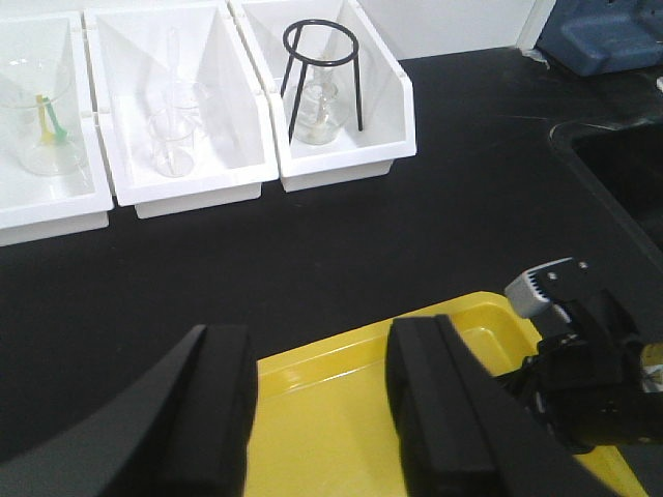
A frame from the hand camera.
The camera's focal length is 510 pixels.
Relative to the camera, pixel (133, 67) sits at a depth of 61 cm.
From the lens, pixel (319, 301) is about 50 cm away.
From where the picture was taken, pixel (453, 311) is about 47 cm away.
